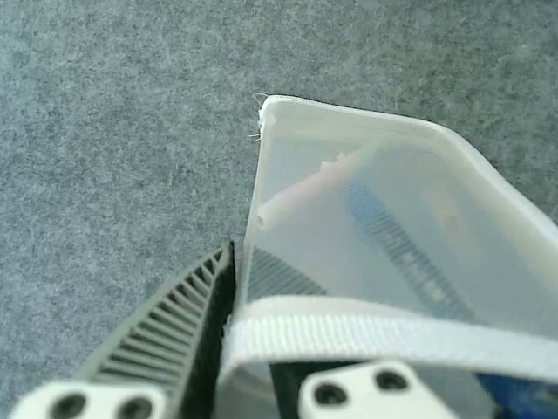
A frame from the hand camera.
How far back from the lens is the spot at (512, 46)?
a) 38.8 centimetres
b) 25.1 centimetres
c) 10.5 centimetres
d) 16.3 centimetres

b)

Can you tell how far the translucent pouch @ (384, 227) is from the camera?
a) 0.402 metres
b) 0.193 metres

b)

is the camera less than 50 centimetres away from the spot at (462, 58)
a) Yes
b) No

a)

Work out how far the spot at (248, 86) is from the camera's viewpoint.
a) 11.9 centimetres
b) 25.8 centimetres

b)

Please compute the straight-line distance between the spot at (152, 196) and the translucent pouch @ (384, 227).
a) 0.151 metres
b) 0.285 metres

a)

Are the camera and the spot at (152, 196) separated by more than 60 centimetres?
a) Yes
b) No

b)

